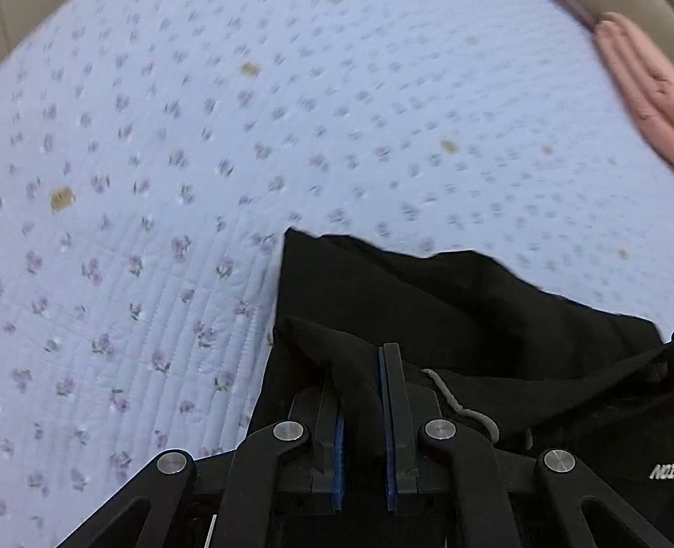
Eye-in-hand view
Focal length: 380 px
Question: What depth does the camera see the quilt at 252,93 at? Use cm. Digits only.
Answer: 30.9

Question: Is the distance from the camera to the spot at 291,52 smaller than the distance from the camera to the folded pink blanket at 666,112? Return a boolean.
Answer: true

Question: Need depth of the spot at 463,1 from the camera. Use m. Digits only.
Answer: 0.563

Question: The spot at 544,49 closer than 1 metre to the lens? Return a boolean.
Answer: true

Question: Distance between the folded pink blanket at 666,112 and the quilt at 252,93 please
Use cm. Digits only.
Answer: 98.3

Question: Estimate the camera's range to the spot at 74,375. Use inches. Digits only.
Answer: 7.5

